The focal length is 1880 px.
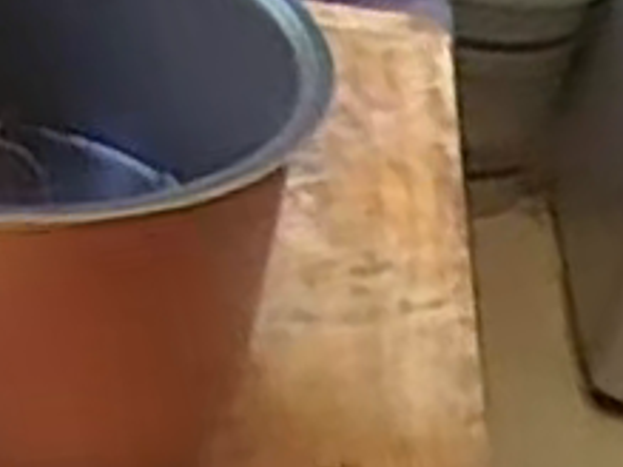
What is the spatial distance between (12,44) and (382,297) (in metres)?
0.192

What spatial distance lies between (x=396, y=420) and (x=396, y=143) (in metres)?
0.216

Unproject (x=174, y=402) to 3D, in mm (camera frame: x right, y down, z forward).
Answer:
(-44, 55, 612)

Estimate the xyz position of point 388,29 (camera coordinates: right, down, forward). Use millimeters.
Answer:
(39, -105, 1002)

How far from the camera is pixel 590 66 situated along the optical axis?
2.446 m

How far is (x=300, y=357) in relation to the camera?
0.750m

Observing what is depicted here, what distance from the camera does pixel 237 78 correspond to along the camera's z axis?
73.1 centimetres

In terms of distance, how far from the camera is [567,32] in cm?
239.0

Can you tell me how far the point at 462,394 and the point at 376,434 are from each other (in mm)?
47

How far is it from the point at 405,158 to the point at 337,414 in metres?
0.208

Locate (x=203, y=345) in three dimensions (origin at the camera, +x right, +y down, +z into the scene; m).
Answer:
(-0.035, 0.036, 0.606)

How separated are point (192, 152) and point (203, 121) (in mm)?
14

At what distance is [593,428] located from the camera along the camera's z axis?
2.267 m

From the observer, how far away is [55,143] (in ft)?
2.436

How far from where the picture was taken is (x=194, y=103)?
737 mm

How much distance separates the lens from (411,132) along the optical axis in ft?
3.011

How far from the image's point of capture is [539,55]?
2.383 meters

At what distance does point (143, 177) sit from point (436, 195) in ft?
0.563
